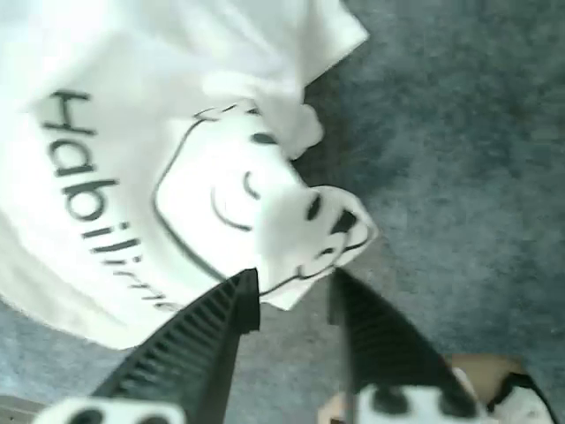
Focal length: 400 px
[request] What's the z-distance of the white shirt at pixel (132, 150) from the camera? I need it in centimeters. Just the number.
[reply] 14.7
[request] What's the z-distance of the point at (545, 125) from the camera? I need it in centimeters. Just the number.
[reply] 20.7
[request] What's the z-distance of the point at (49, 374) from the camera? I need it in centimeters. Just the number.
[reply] 28.6
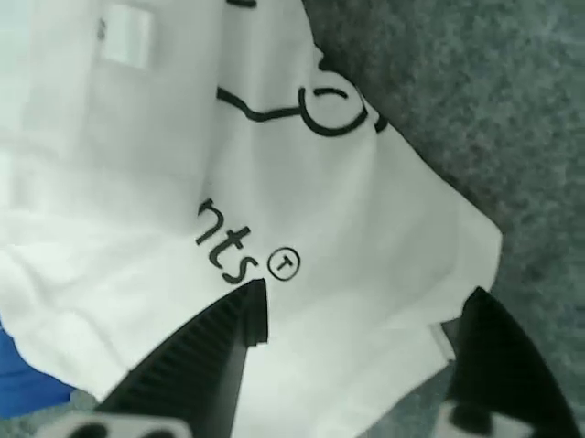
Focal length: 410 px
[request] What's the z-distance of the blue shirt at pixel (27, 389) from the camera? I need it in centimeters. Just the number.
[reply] 18.9
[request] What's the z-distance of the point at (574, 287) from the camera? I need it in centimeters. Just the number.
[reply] 15.3
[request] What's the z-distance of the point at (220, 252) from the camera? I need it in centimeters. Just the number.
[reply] 15.8
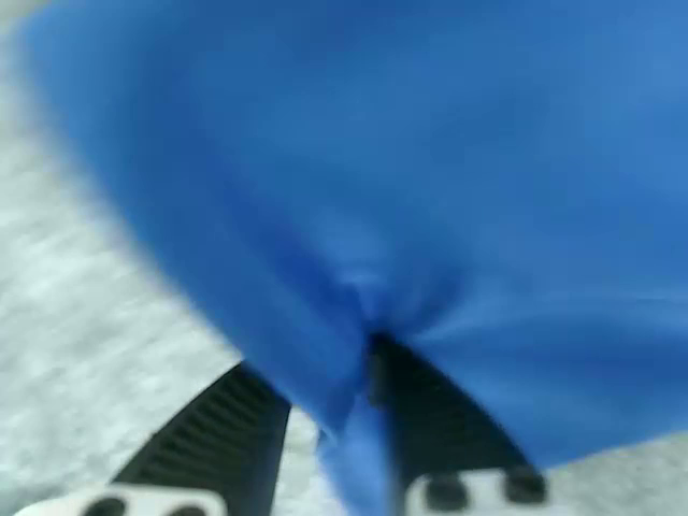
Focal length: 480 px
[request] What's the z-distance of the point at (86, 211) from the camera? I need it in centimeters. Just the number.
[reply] 8.8
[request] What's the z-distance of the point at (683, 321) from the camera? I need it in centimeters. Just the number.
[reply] 11.6
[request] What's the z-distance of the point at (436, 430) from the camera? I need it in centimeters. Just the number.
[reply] 9.0
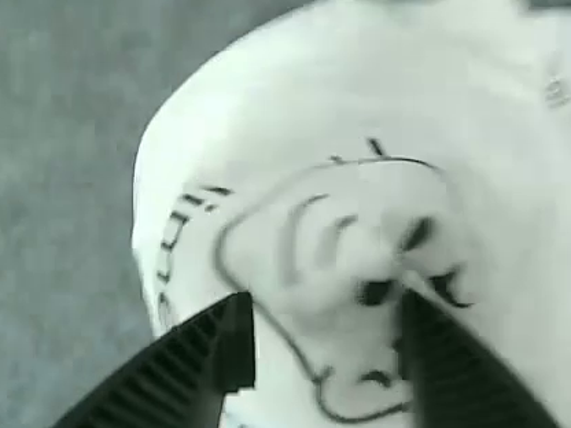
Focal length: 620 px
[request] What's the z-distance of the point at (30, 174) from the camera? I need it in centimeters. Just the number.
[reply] 25.9
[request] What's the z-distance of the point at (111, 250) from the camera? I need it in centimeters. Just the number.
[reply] 25.0
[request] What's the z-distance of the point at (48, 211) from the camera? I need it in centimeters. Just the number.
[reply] 25.5
